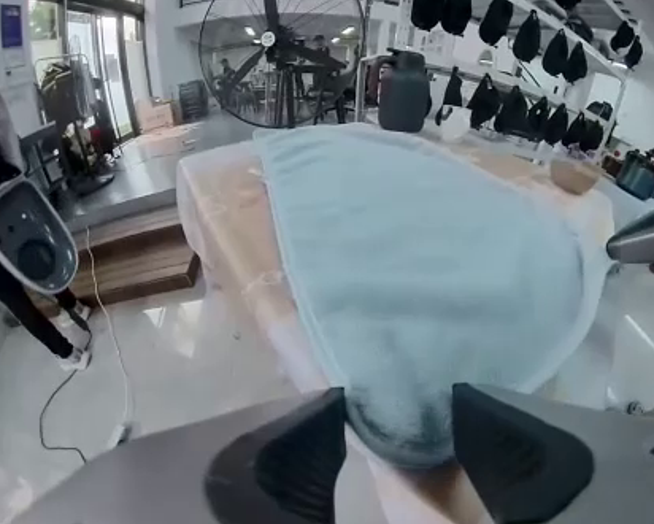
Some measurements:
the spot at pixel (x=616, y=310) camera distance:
115 mm.
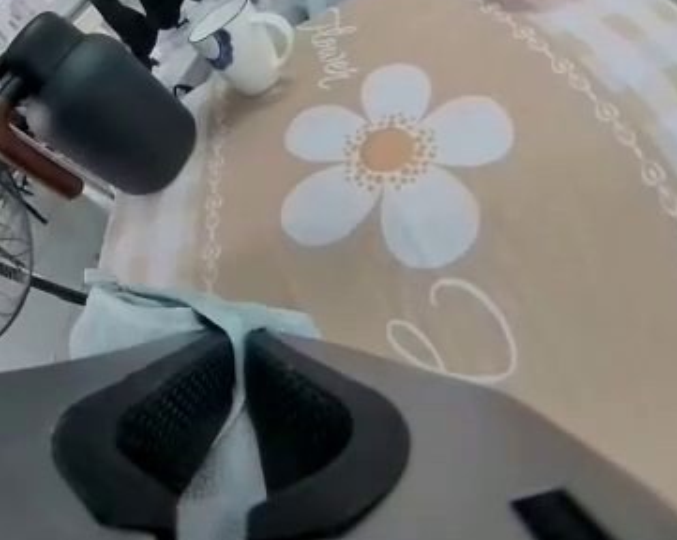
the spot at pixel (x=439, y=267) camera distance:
169 mm.
